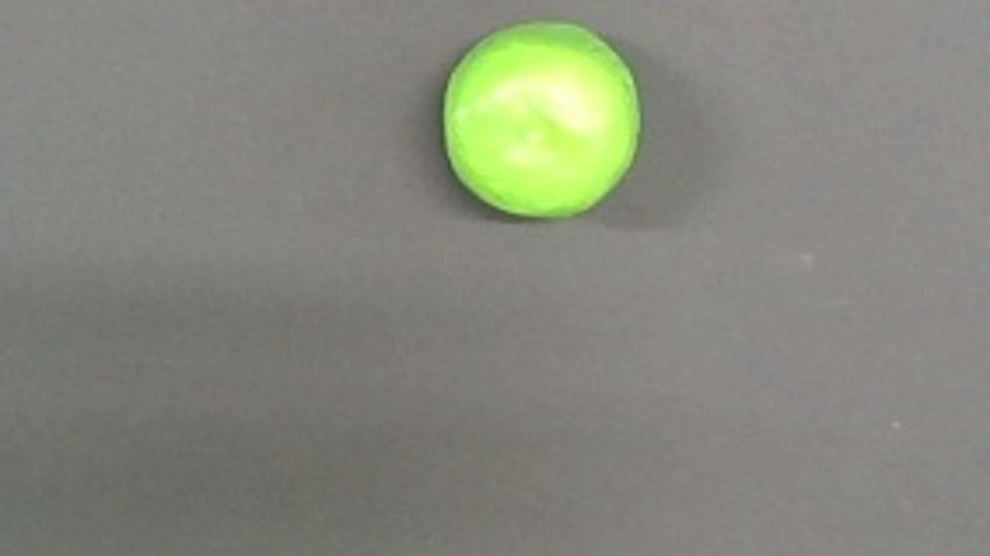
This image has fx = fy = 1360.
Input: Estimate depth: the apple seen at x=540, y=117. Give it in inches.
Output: 20.2 inches
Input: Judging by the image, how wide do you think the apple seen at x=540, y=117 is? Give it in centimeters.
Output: 7.8 centimeters
